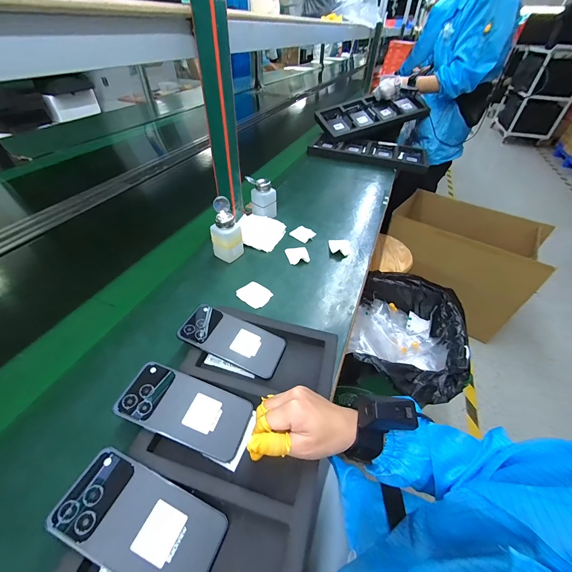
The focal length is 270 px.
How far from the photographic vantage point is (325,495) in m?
0.48

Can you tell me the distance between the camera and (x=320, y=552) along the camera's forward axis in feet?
1.46

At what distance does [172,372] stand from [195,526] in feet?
0.57

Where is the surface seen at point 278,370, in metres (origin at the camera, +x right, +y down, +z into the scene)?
(-0.011, 0.130, 0.416)

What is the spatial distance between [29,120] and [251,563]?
87.91 inches

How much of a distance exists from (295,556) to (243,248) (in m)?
0.52

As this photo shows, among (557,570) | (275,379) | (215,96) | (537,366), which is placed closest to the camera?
(557,570)

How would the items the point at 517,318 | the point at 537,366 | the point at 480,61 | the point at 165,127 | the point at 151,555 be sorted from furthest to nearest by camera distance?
the point at 165,127
the point at 517,318
the point at 537,366
the point at 480,61
the point at 151,555

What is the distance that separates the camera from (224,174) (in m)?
0.60

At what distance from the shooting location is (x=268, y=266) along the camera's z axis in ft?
2.02

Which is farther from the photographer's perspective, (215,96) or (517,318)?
(517,318)

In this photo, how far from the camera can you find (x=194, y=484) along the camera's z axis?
0.30 m

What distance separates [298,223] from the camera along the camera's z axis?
28.38 inches

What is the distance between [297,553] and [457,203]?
1549 mm

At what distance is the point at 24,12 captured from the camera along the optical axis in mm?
274

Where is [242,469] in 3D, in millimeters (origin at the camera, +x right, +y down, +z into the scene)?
(-53, 221, 325)

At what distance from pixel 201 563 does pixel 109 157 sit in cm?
254.4

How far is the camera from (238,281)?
57.8 cm

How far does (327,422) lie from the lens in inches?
11.85

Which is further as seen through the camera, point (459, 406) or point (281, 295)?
point (459, 406)

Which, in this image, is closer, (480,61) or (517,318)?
(480,61)

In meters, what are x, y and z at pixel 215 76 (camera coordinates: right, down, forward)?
(-0.126, -0.371, 0.480)

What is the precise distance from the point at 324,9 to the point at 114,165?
1.81m
